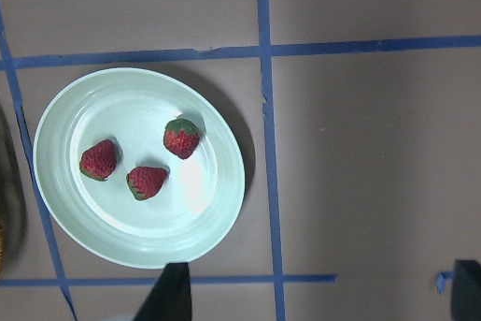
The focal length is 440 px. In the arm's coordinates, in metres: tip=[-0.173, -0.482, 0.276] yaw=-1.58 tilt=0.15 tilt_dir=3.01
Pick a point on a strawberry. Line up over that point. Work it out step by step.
Strawberry: at (99, 162)
Where the gripper would land: (311, 110)
Error right in the image ~ -0.194 m
Error up in the image ~ -0.040 m
Image right, in the arm's axes = (cos(yaw), sin(yaw)) = (cos(-1.58), sin(-1.58)) = (-0.009, -1.000)
Image up, in the arm's axes = (-sin(yaw), cos(yaw)) = (1.000, -0.009)
Move = error right * image right + error up * image up = -0.194 * (-0.009, -1.000) + (-0.040) * (1.000, -0.009) = (-0.038, 0.194) m
Goal = tip + move = (-0.173, -0.482) + (-0.038, 0.194) = (-0.211, -0.288) m
Distance to move = sqrt((-0.038)**2 + 0.194**2) = 0.198 m
Lined up already (within 0.02 m)? 0.198 >= 0.02, so no
